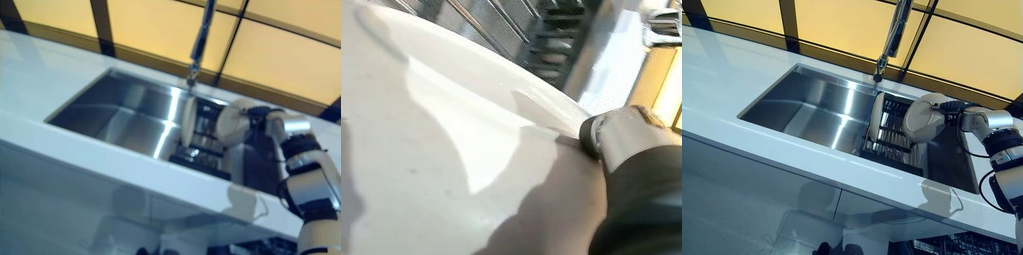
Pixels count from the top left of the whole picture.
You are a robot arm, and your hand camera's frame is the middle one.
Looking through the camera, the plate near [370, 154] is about 71 millimetres away.
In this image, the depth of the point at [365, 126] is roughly 73 millimetres.
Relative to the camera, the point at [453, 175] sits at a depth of 72 millimetres.
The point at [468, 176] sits 73 millimetres from the camera.
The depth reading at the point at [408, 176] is 70 millimetres.
